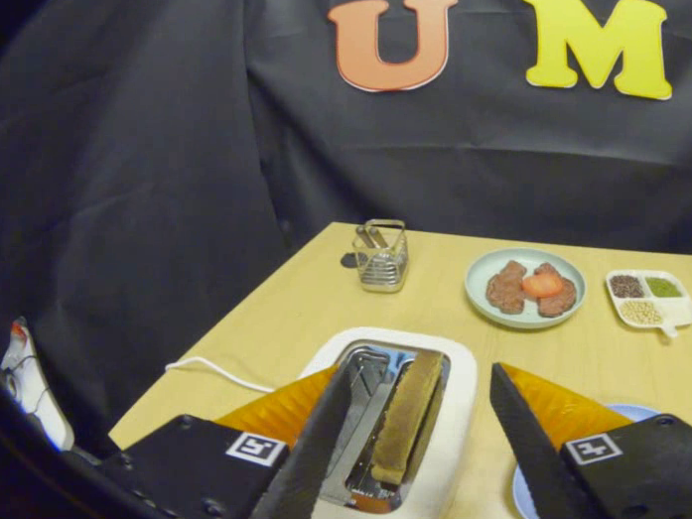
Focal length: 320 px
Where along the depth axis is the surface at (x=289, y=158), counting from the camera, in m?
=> About 0.825 metres.
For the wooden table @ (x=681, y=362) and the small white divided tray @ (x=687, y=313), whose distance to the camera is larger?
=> The small white divided tray is the more distant one.
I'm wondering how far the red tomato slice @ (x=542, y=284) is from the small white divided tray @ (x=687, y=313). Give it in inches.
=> They're about 10.7 inches apart.
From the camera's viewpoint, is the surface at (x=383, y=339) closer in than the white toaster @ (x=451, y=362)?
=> no
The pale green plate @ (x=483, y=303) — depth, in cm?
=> 44.9 centimetres or so.
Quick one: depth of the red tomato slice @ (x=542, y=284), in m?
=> About 0.428 metres from the camera.
